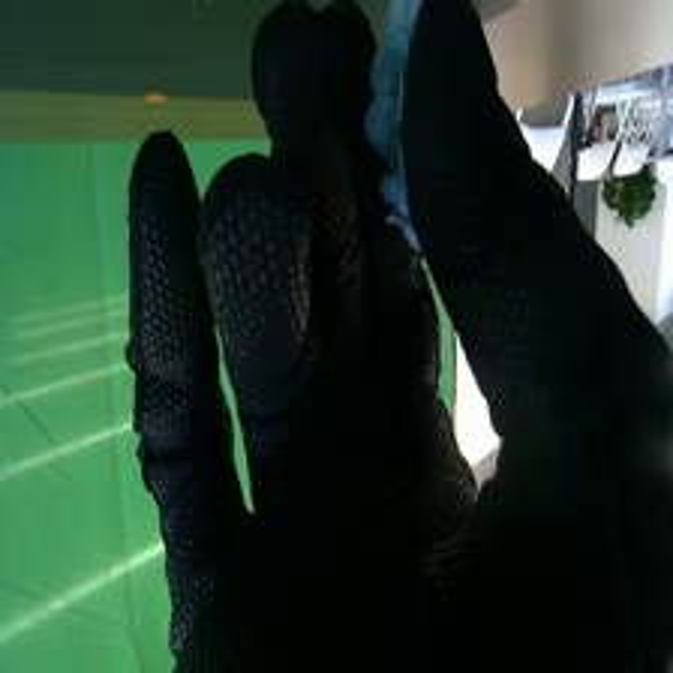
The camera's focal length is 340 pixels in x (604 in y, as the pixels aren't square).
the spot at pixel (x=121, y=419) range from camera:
622 millimetres
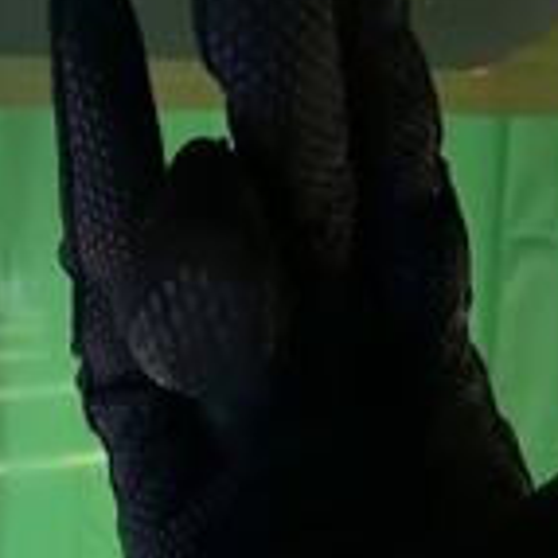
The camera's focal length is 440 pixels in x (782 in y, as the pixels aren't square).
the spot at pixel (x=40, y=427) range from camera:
733 millimetres
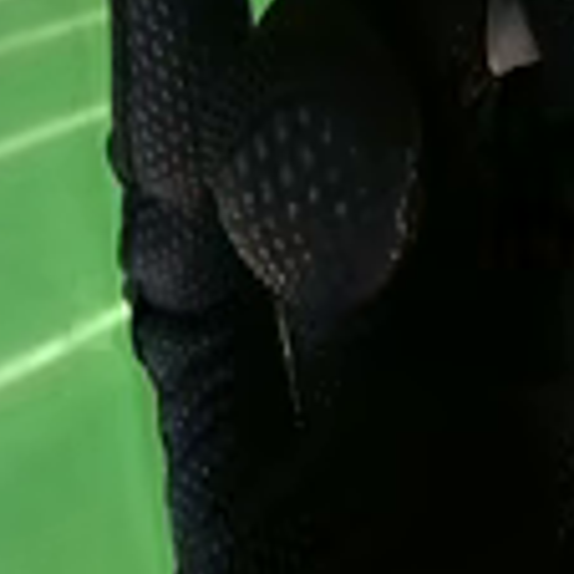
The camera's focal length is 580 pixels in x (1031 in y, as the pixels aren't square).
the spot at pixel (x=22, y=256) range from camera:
712 millimetres
